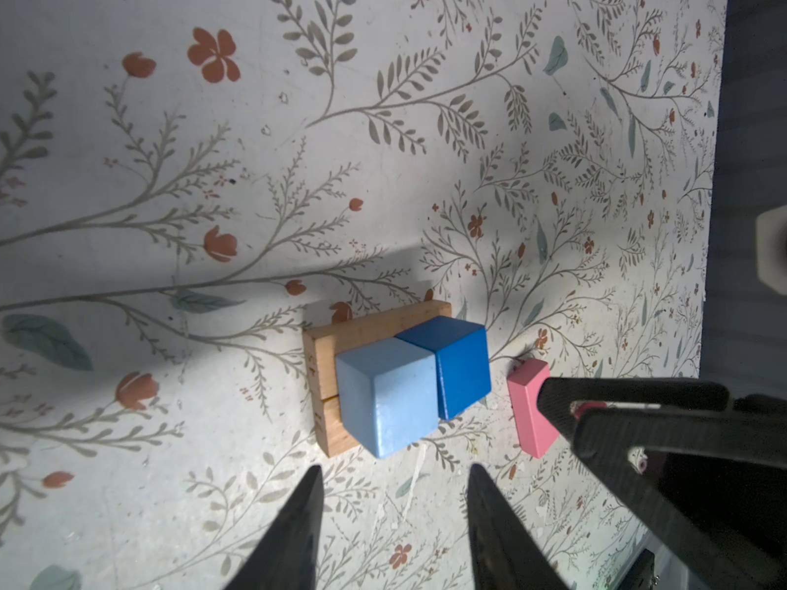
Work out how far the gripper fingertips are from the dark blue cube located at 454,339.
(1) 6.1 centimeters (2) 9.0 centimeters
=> 1
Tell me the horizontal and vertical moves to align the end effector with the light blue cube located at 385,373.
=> Left 0.2 centimeters / up 1.3 centimeters.
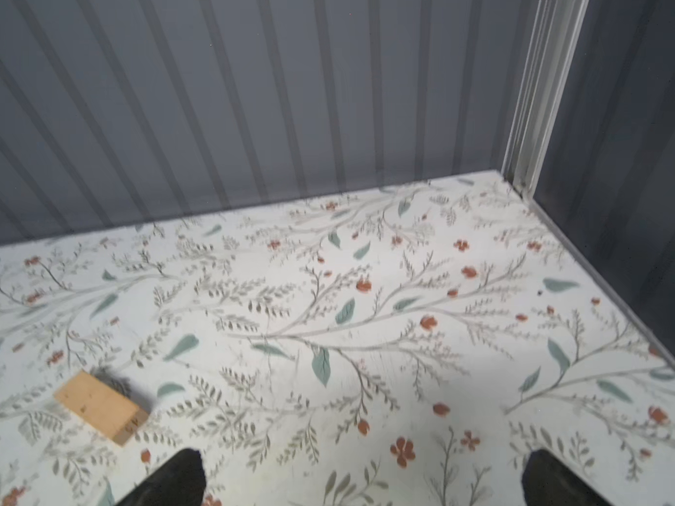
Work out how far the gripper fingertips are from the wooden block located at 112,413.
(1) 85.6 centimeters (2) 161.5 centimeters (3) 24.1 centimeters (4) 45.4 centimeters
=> 3
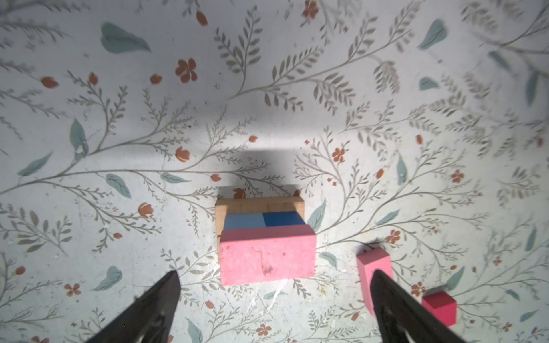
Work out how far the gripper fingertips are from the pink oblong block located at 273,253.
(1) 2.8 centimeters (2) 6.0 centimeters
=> 1
